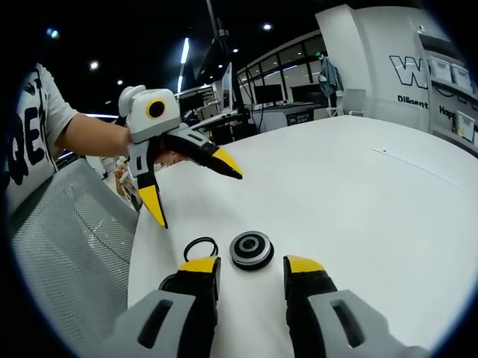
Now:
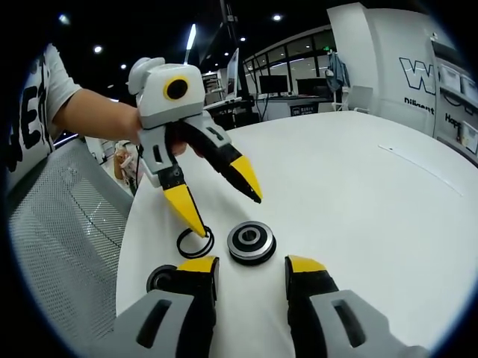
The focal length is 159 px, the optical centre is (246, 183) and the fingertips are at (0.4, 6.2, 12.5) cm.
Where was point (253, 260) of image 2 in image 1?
[253, 265]
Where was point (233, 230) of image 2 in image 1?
[234, 239]
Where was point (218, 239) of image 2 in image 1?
[221, 248]
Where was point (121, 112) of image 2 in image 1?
[114, 132]
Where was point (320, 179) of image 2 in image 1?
[314, 186]
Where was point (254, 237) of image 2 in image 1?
[253, 245]
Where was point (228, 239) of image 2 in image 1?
[231, 247]
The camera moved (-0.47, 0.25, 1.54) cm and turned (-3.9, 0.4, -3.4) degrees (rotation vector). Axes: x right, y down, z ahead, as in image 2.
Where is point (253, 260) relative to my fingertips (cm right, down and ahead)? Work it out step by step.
In image 1: (253, 265)
Lens distortion: small
Without the rotation = (253, 265) rotated by (3.9, -0.4, 3.4) degrees = (247, 252)
Disparity in y = 252 − 260 = -8 px, too small to triangulate
Depth ≈ 12.3 cm
Right of the camera ≈ 0.6 cm
Down from the camera ≈ 6.5 cm
Offset = (right, down, depth) − fingertips = (0.6, 6.5, 12.3) − (0.4, 6.2, 12.5) = (0.2, 0.3, -0.2) cm
Would the fingertips close on that exact spot? yes
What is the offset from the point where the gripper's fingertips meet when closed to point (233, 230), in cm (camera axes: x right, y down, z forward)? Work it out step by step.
In image 1: (234, 239)
Lens distortion: small
Without the rotation = (234, 239) rotated by (3.9, -0.4, 3.4) degrees = (230, 226)
Disparity in y = 226 − 230 = -4 px, too small to triangulate
Depth ≈ 14.7 cm
Right of the camera ≈ -1.3 cm
Down from the camera ≈ 4.5 cm
Offset = (right, down, depth) − fingertips = (-1.3, 4.5, 14.7) − (0.4, 6.2, 12.5) = (-1.7, -1.7, 2.2) cm
Would the fingertips close on that exact spot? no
